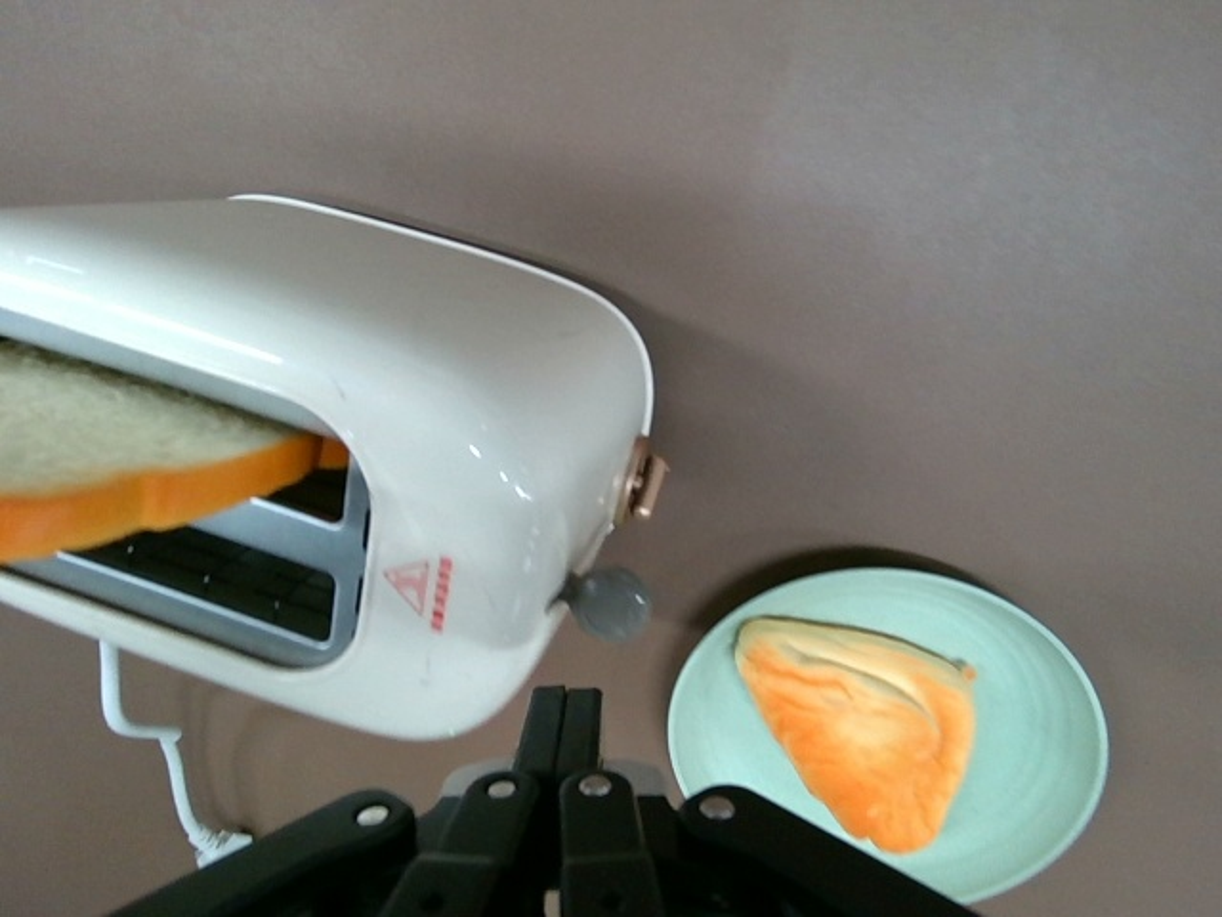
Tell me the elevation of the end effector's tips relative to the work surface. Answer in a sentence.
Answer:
I'd estimate 202mm.
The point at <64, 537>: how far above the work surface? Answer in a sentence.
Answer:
Its height is 214mm.
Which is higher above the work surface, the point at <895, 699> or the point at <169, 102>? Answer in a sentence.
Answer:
The point at <895, 699> is higher.
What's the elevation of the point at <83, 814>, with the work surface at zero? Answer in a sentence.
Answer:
Its height is 0mm.
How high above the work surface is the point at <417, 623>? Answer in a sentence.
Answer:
Its height is 163mm.
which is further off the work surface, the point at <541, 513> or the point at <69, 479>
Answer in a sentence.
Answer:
The point at <69, 479> is higher.
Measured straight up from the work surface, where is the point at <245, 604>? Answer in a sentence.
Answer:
It's 152mm up.
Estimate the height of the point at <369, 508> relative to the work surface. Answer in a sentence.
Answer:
Its height is 158mm.
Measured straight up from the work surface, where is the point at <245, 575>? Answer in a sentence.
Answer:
Its height is 143mm.
